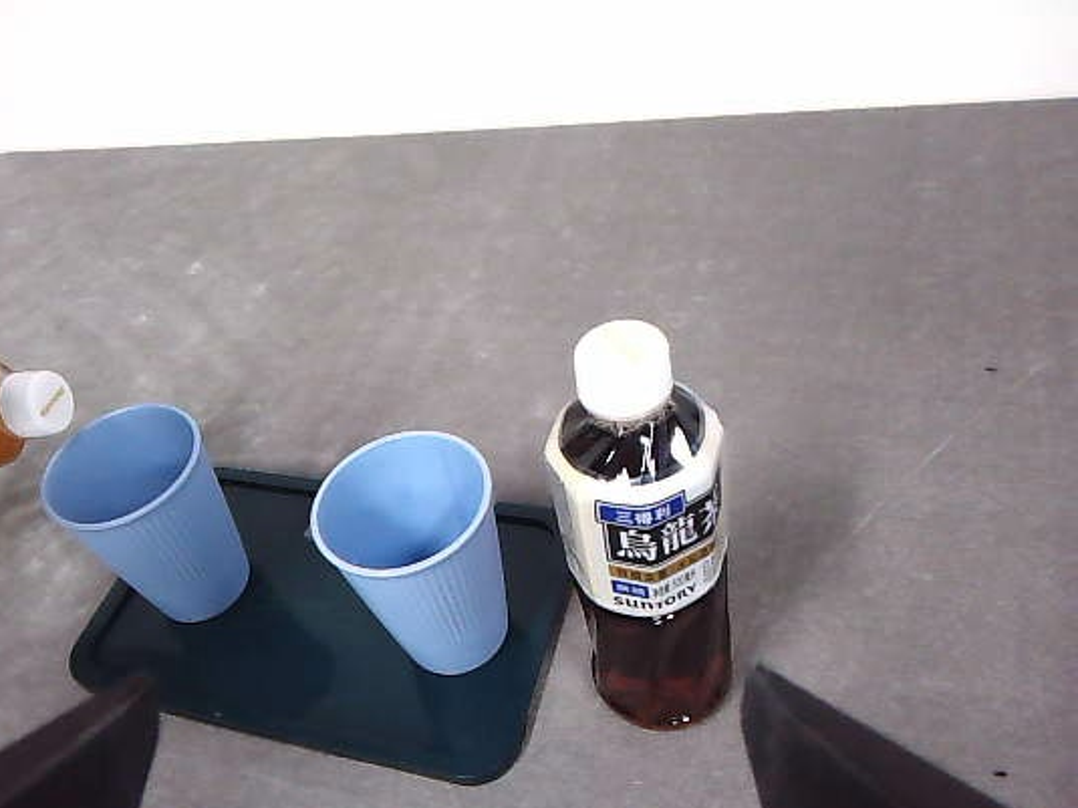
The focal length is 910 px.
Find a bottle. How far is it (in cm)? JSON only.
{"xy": [631, 452], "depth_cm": 30.0}
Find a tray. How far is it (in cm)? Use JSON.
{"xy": [297, 665], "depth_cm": 48.1}
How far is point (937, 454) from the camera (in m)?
0.484
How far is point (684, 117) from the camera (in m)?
0.741
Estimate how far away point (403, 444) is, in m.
0.430
